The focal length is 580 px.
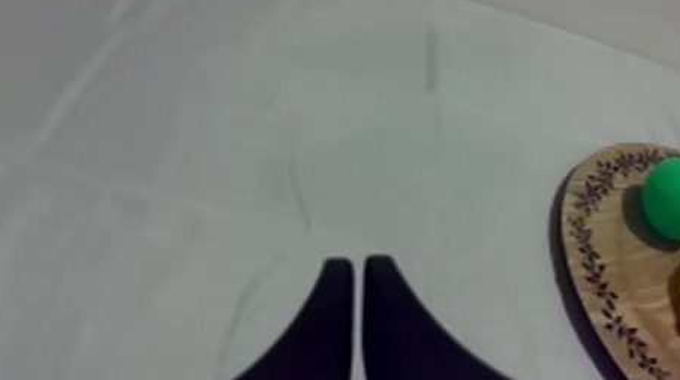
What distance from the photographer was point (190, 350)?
29.9 cm

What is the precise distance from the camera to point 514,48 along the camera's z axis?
576 mm

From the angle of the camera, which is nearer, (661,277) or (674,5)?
(661,277)

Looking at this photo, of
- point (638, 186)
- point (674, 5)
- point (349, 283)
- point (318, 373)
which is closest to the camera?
point (318, 373)

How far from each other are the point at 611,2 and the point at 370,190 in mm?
422

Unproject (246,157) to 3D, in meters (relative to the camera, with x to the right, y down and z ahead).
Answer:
(-0.065, -0.022, 0.398)

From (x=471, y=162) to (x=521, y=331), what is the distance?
0.15 metres

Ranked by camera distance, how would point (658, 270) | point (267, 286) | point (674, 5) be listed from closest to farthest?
point (267, 286), point (658, 270), point (674, 5)

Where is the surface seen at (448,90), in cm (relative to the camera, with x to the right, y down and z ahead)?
(9.5, -8.7, 49.8)

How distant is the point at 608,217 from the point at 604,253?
0.132ft

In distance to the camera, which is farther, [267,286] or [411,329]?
[267,286]

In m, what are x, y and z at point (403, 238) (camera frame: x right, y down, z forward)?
(0.042, 0.032, 0.378)

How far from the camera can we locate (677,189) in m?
0.38

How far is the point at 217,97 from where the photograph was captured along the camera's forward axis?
1.430 ft

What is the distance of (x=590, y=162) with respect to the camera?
1.468 ft

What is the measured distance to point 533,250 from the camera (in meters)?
0.39

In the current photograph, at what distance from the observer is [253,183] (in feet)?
1.26

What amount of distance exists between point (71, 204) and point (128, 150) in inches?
2.33

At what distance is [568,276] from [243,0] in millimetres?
383

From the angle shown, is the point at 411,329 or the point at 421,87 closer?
the point at 411,329

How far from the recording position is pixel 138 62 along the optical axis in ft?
1.46

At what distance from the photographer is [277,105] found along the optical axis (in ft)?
1.45

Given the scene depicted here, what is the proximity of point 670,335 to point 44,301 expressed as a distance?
402 millimetres
